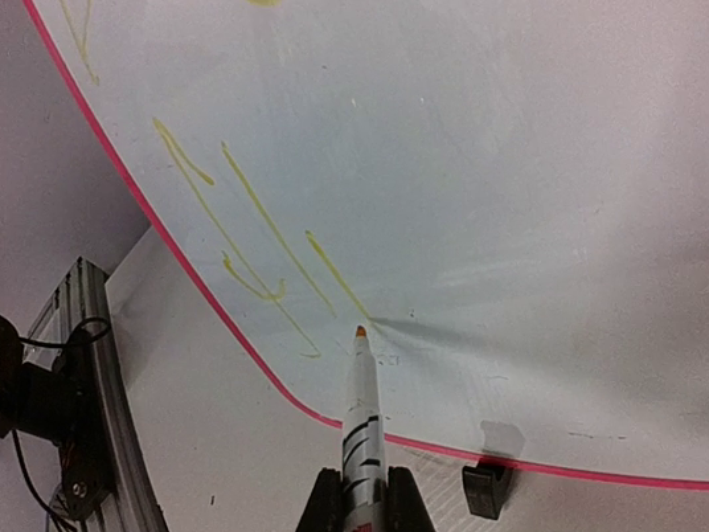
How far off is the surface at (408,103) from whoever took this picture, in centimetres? Roughly 8.7 centimetres from the viewpoint.
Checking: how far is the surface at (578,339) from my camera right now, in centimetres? 10.8 centimetres, roughly.
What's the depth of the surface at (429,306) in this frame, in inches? It's about 5.0 inches away.
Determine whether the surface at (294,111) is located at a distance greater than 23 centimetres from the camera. No.
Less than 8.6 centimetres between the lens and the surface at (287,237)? No.
